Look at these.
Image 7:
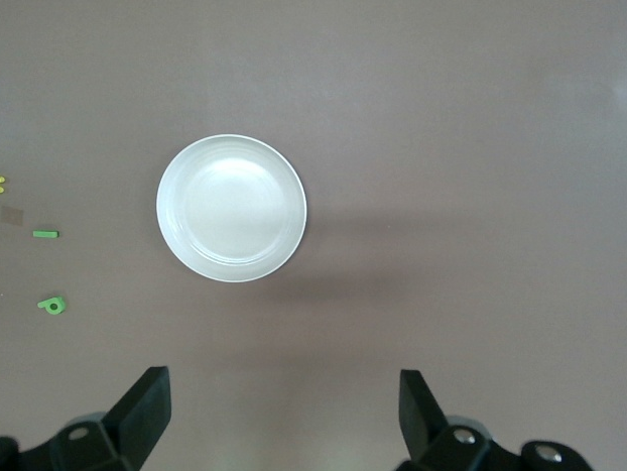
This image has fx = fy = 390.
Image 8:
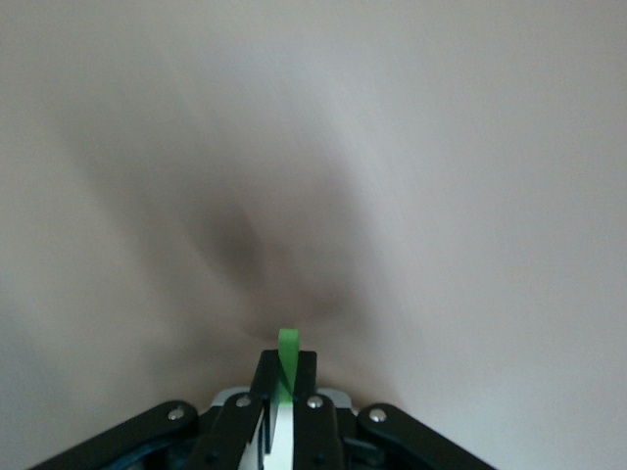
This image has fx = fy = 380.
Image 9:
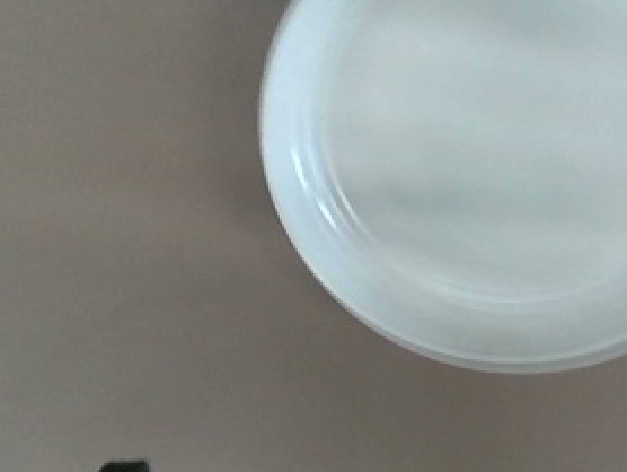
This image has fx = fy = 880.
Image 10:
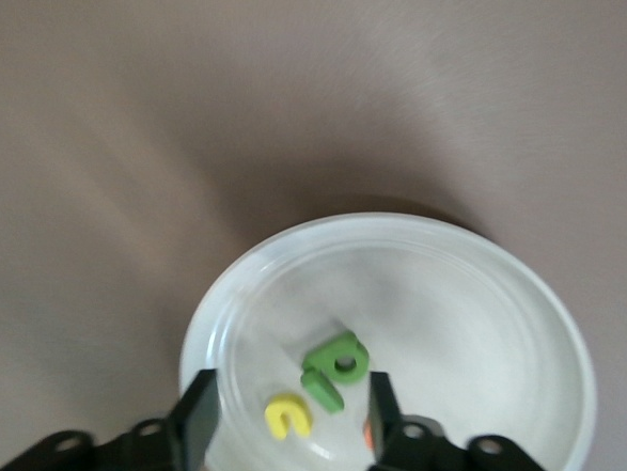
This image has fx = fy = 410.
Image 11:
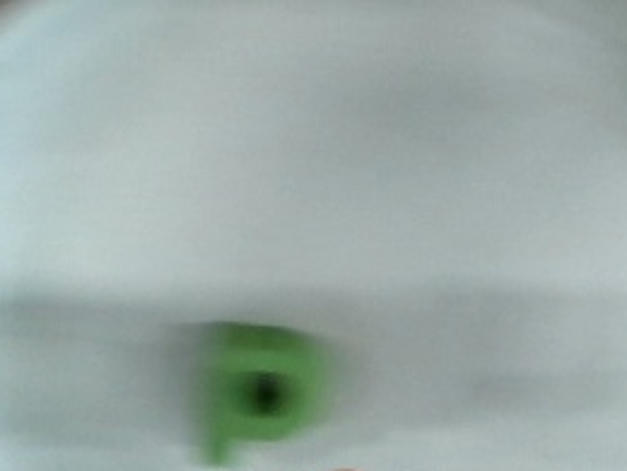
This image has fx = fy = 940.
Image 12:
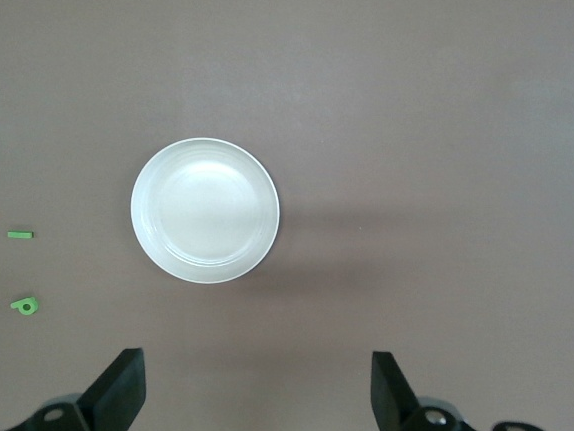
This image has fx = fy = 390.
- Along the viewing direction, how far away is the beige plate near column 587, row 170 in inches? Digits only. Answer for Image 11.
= 6.9
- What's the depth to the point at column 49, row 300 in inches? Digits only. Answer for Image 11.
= 7.6
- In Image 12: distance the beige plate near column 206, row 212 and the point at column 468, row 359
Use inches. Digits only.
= 17.7
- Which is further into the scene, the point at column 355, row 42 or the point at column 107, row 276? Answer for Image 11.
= point at column 107, row 276
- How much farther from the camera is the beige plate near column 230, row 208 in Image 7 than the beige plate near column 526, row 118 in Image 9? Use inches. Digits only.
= 7.8
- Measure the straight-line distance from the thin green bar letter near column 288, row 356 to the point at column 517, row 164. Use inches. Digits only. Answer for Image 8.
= 5.7
